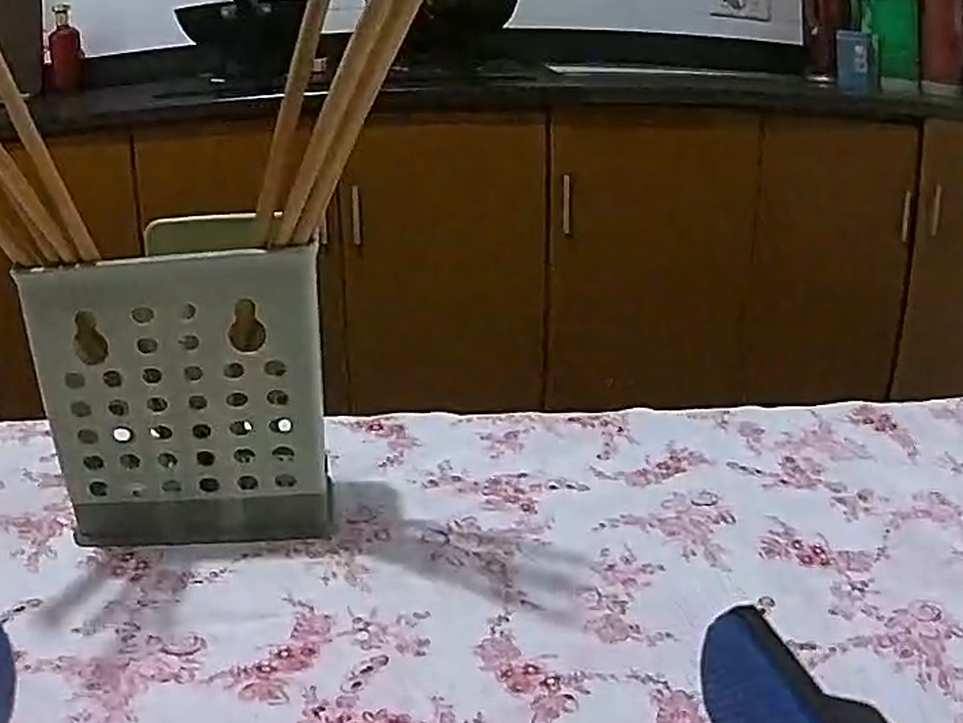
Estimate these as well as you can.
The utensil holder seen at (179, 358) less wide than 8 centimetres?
No.
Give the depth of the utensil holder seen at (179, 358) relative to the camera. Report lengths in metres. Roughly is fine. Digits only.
0.35
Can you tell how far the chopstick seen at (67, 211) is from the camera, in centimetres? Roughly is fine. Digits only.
32
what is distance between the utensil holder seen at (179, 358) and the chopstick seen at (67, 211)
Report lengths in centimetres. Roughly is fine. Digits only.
8
